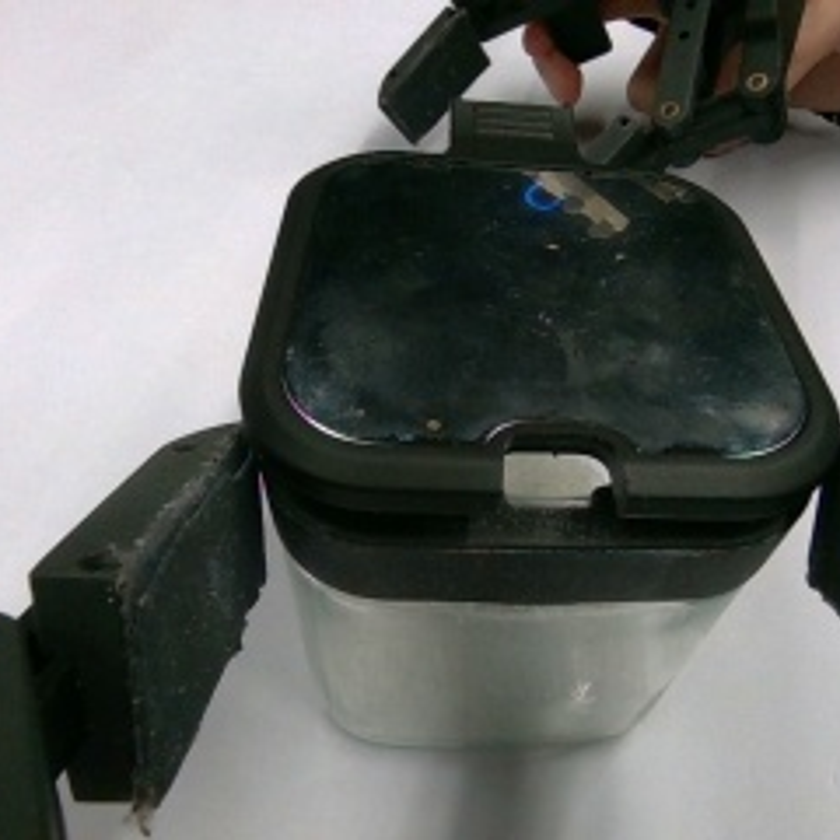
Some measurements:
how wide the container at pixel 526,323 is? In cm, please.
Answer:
I'd estimate 5.9 cm.
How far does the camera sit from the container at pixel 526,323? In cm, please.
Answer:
Estimated at 8.6 cm.
